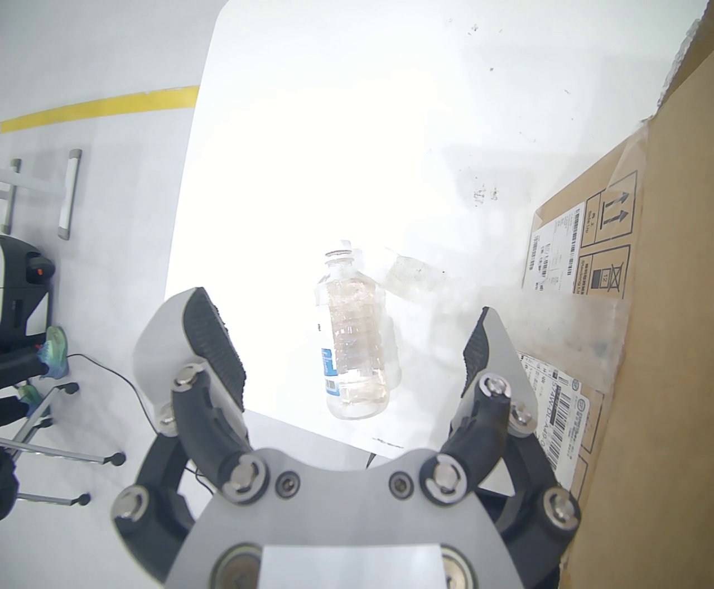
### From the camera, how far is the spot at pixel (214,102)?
The photo places the spot at pixel (214,102) at a depth of 36.8 cm.

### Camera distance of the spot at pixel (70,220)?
The estimated depth of the spot at pixel (70,220) from the camera is 129.1 cm.

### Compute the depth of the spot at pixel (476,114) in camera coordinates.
The depth of the spot at pixel (476,114) is 28.0 cm.

